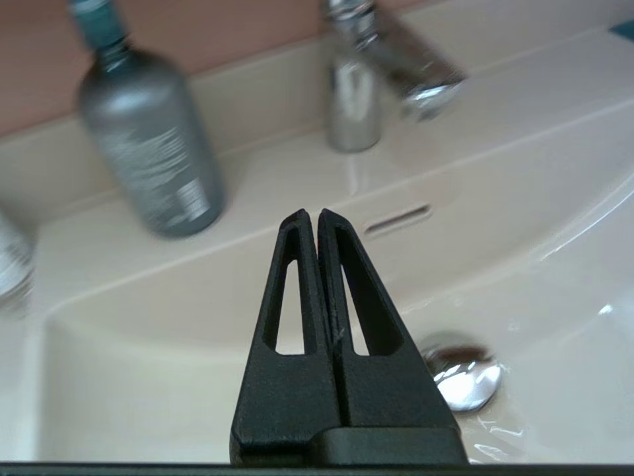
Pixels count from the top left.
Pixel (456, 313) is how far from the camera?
41.7 cm
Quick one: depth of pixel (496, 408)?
35.8 cm
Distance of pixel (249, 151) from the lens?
42.7 cm
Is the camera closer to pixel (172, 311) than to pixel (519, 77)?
yes
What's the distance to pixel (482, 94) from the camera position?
43.8 cm
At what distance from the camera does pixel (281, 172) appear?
40.7 cm
